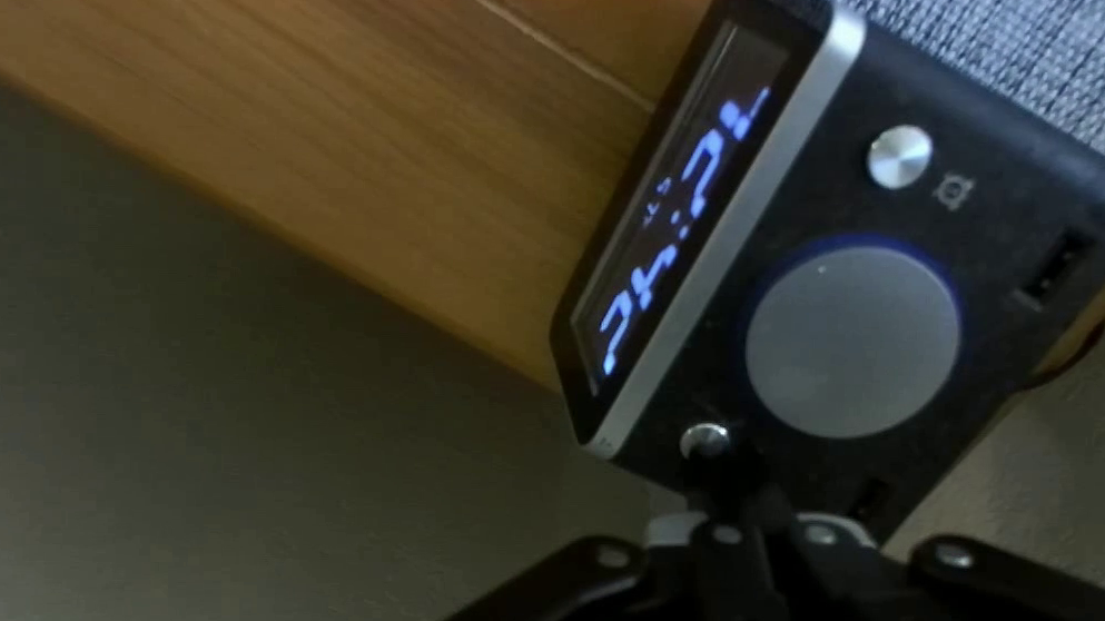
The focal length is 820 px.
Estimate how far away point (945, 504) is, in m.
0.354
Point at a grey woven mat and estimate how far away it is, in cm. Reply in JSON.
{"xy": [1099, 71], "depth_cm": 19.0}
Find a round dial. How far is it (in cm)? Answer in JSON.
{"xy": [852, 361], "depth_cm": 15.6}
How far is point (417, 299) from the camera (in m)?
0.229
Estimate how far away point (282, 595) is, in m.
0.425
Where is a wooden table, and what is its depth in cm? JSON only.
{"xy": [400, 205], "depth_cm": 21.7}
